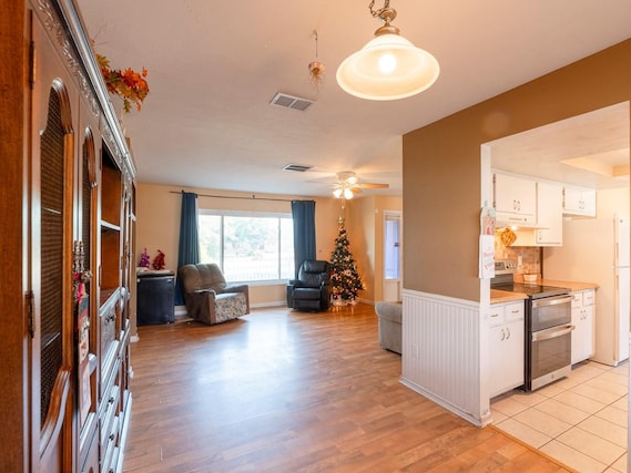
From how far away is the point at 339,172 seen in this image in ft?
15.5

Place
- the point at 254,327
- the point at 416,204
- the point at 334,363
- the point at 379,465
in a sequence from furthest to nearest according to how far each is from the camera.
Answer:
the point at 254,327
the point at 334,363
the point at 416,204
the point at 379,465

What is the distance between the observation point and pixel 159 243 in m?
6.17

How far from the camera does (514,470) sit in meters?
1.95

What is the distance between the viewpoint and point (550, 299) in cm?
308

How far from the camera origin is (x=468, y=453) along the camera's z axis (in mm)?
2119

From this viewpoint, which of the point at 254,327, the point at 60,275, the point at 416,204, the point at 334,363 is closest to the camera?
the point at 60,275

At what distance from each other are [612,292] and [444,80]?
3.28m

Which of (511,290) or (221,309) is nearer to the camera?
(511,290)

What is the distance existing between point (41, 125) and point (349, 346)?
13.5 ft

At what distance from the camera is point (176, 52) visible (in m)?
1.86

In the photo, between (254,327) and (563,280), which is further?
(254,327)

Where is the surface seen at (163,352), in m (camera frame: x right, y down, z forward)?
(-1.86, 1.43, 4.08)

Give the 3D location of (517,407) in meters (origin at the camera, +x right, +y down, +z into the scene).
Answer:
(1.72, 1.45, 2.70)

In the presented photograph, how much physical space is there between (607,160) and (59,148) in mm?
4613

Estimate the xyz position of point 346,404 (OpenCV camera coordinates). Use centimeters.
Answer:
(27, 143, 276)

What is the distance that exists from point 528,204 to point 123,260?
3885 mm

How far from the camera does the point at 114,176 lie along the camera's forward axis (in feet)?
6.59

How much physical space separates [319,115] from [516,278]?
331 cm

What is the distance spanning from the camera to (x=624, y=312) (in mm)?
3510

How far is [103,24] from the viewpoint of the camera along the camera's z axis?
5.37ft

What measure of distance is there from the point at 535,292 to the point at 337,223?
5.07m
